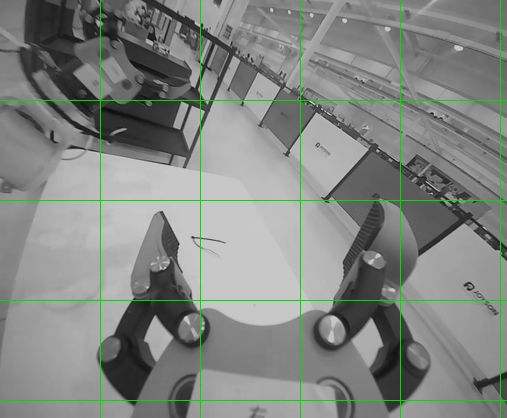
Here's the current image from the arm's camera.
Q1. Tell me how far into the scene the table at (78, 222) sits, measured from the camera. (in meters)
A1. Approximately 0.37 metres.

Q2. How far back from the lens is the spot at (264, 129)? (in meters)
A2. The depth is 4.80 metres.

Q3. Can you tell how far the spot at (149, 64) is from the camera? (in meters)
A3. Maybe 1.15 metres.

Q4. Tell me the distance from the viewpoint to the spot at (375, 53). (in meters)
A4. Looks like 4.87 metres.

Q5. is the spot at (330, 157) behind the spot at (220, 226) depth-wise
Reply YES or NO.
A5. YES

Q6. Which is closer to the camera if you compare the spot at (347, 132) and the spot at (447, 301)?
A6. The spot at (447, 301) is the nearer one.

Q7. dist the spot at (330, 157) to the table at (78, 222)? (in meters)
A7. Roughly 3.64 metres in a straight line.

